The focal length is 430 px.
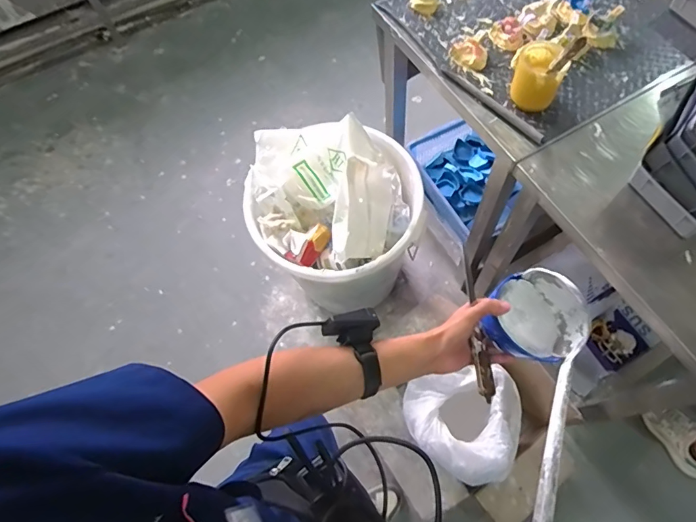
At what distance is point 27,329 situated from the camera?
1.705m

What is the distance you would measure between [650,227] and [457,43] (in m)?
0.603

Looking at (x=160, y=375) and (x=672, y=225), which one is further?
(x=672, y=225)

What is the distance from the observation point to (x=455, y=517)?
135.4 centimetres

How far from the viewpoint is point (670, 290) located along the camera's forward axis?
2.467 ft

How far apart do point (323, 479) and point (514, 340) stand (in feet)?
1.014

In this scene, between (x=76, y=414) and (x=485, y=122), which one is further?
(x=485, y=122)

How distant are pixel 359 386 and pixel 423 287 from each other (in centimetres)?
122.5

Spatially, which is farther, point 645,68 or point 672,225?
point 645,68

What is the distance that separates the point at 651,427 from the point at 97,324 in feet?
6.600

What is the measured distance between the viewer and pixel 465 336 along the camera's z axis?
0.559 metres

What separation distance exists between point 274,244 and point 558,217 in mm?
720

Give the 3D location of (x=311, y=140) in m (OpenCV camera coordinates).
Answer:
(-0.098, -0.341, 1.238)

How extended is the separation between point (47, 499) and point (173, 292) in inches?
61.44

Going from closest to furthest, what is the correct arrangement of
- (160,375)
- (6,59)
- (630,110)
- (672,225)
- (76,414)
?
(76,414) < (160,375) < (672,225) < (630,110) < (6,59)

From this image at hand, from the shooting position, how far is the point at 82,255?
1.822 metres

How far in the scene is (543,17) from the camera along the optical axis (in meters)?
0.993

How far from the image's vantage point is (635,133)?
899 millimetres

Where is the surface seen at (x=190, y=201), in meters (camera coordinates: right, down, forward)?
(-0.635, -0.244, 1.844)

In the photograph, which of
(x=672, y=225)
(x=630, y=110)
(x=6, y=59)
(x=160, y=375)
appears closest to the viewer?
(x=160, y=375)

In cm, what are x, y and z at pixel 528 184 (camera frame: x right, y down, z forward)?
(39.7, -16.8, 91.1)

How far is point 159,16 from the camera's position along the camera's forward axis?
2168 mm

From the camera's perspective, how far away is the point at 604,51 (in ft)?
3.249
